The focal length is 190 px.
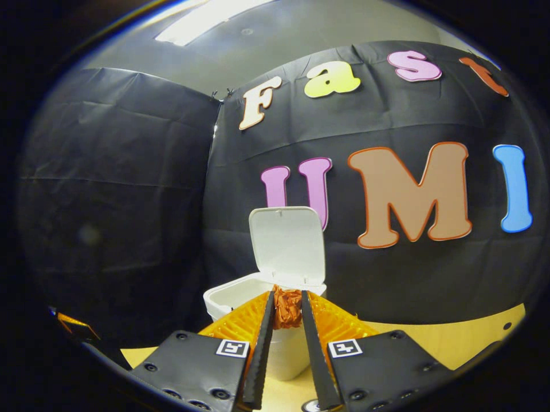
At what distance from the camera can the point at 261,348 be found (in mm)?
59

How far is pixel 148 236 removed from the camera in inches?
29.37

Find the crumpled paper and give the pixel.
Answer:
[287,306]

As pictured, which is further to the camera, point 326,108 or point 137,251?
point 137,251

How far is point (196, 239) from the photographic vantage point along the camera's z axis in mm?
1023

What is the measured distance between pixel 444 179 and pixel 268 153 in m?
0.648

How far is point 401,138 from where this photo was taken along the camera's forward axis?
0.427 meters

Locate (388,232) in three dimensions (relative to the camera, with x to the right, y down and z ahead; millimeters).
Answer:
(317, 77, 454)

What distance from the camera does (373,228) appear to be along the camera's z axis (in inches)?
19.10

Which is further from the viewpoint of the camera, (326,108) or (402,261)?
(326,108)

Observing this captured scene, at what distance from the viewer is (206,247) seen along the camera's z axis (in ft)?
3.387

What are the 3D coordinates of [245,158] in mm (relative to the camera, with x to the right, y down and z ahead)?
(-139, -255, 860)

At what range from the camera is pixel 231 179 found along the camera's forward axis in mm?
919

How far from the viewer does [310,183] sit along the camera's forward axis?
0.626m

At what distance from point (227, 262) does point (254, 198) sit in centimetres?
41.0

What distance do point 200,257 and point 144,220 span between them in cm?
43.8

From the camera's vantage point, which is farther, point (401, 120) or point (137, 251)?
point (137, 251)

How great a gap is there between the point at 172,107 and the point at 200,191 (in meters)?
0.612

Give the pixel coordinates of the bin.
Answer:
(237,297)
